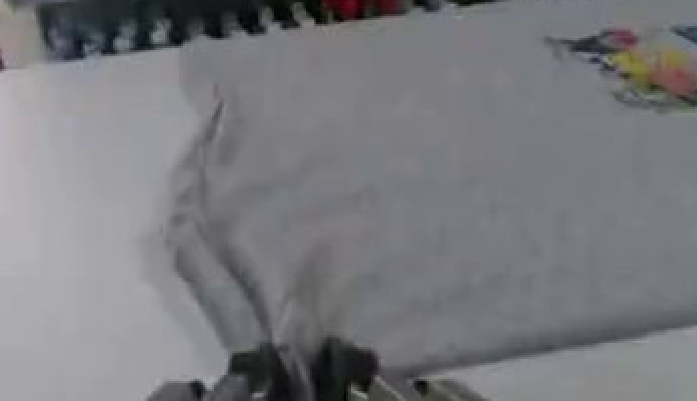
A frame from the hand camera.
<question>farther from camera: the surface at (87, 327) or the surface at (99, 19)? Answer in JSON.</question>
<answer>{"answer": "surface at (99, 19)"}</answer>
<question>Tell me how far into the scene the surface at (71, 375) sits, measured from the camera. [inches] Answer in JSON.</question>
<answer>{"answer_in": 9.9}</answer>
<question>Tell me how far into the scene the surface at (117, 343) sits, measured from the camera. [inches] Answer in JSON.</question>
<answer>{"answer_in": 10.5}</answer>
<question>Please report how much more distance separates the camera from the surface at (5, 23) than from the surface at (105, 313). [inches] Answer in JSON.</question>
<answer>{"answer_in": 32.7}</answer>
